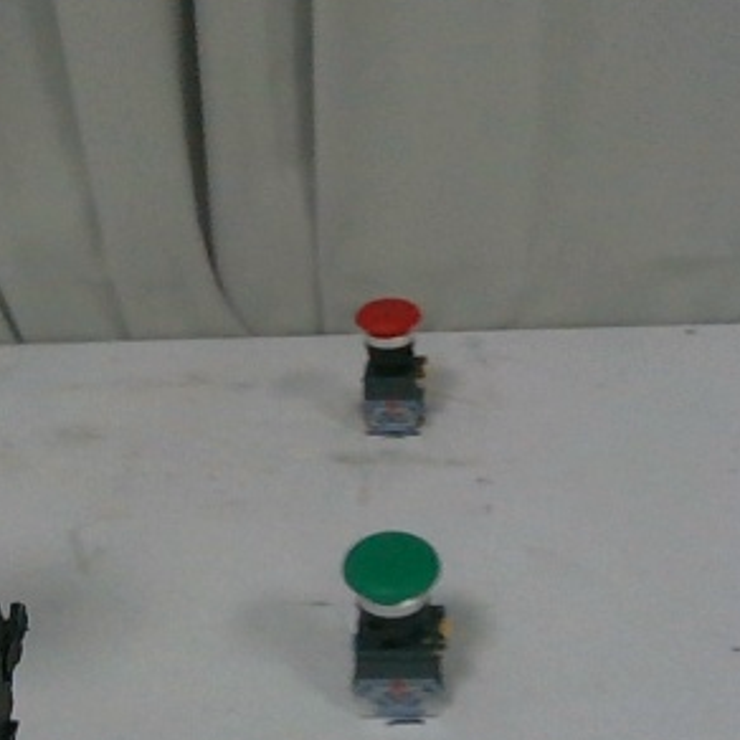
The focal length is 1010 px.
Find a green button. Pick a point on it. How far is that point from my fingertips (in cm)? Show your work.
Where the fingertips would meet: at (385, 606), depth ≈ 10.0 cm
Green button: at (391, 568), depth ≈ 39.6 cm
Ahead = object depth - fingertip depth = 39.6 - 10.0 = 29.6 cm
Right of the fingertips ≈ 2.6 cm
Down from the fingertips ≈ 5.2 cm
Total distance = sqrt(ahead^2 + right^2 + down^2) = sqrt(29.6^2 + 2.6^2 + 5.2^2) = 30.2 cm
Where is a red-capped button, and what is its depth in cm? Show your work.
Pixel: (386, 318)
Edges: (356, 318), (419, 318)
Apparent size = 419 - 356 = 63 px
Actual size ≈ 3.6 cm
Distance from the camera = focal length * actual size / apparent size = 1010 * 3.6 / 63 = 57.7 cm
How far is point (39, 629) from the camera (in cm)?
49.8
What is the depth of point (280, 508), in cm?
56.1
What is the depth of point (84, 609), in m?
0.507
